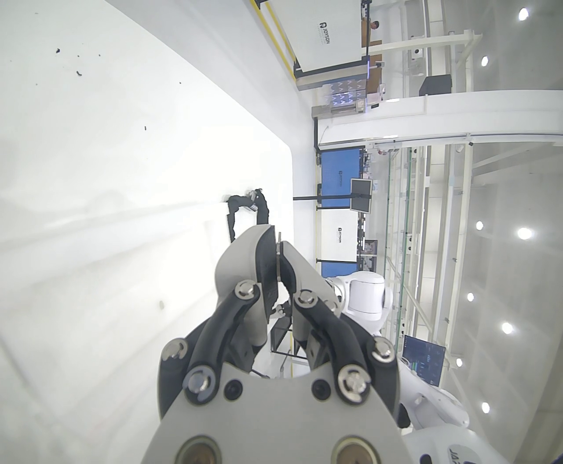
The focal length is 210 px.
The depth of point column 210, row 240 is 0.4 m.
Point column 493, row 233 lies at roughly 4.5 m from the camera.
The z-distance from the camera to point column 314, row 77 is 3.1 m.
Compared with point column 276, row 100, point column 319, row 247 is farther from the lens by 2.2 m.
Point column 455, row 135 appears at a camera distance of 3.5 m.
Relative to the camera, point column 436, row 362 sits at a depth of 3.4 m.
